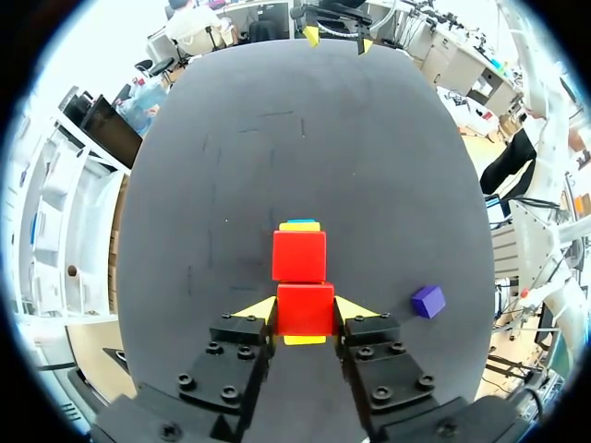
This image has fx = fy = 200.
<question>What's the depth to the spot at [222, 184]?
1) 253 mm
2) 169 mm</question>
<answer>1</answer>
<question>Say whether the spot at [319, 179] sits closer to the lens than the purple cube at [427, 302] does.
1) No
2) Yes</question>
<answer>1</answer>
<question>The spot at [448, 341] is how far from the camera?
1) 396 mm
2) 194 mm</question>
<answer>2</answer>
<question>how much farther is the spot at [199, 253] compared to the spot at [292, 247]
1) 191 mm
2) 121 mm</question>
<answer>2</answer>
